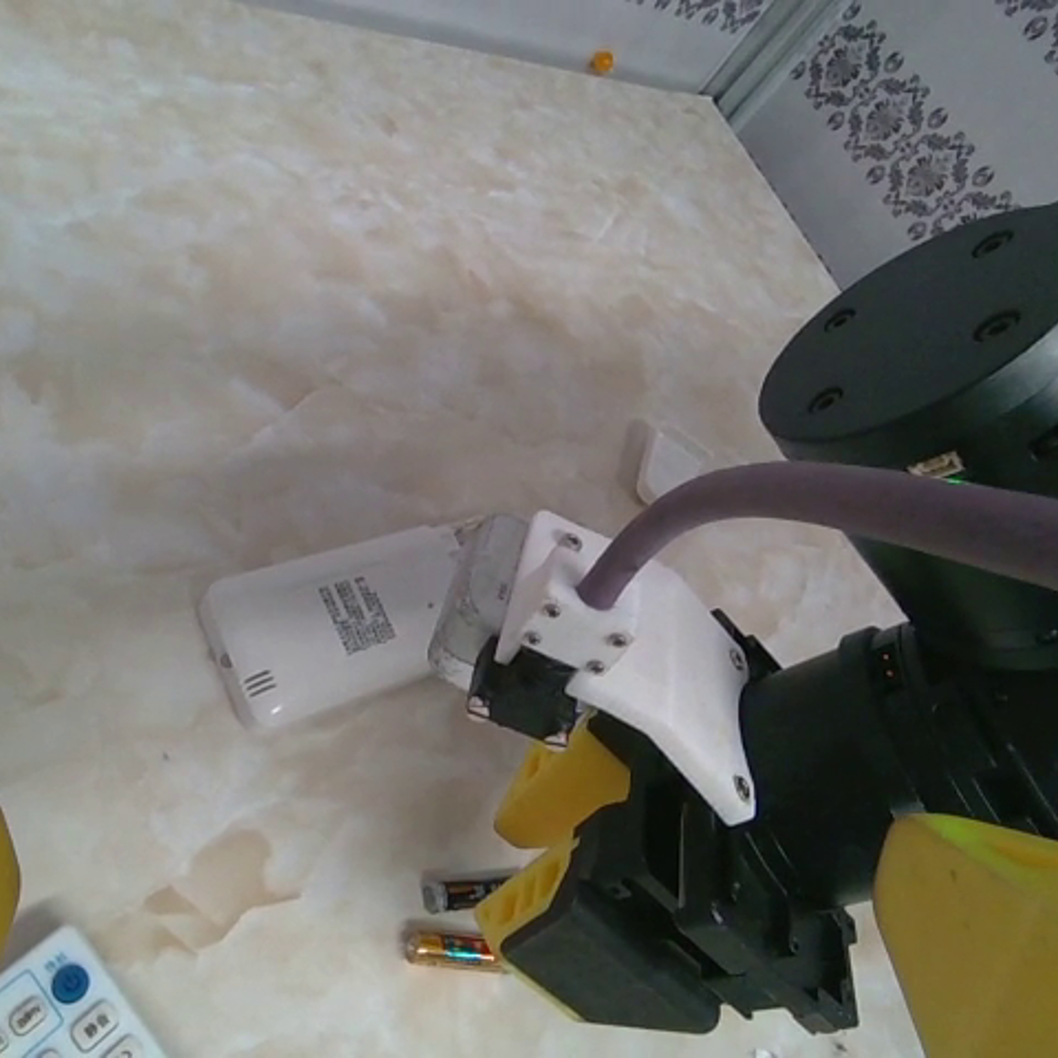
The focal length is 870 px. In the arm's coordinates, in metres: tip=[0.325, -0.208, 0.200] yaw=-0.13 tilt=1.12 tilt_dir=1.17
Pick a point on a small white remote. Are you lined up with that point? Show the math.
Small white remote: at (54, 1003)
Where the gripper would land if lowered vertically: (119, 1001)
Error right in the image: about -0.015 m
Error up in the image: about -0.002 m
Image right, in the arm's axes = (cos(yaw), sin(yaw)) = (cos(-0.13), sin(-0.13)) = (0.992, -0.130)
Image up, in the arm's axes = (-sin(yaw), cos(yaw)) = (0.130, 0.992)
Move = error right * image right + error up * image up = -0.015 * (0.992, -0.130) + (-0.002) * (0.130, 0.992) = (-0.015, 0.000) m
Target = tip + move = (0.325, -0.208) + (-0.015, 0.000) = (0.310, -0.208) m
Length of the move = sqrt((-0.015)^2 + 0.000^2) = 0.015 m
Lined up (within 0.02 m)? 0.015 < 0.02, so yes
